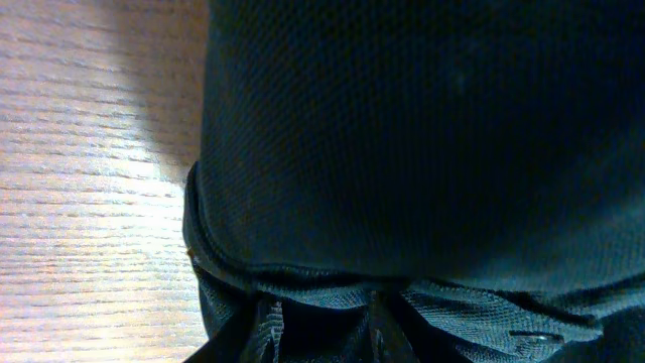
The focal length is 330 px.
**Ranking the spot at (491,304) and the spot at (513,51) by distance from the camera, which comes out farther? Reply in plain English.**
the spot at (491,304)

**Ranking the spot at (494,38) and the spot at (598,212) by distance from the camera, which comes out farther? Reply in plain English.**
the spot at (598,212)

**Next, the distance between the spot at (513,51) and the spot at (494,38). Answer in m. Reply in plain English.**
Around 0.005 meters.

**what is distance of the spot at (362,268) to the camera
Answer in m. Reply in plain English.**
I'd say 0.082 meters.

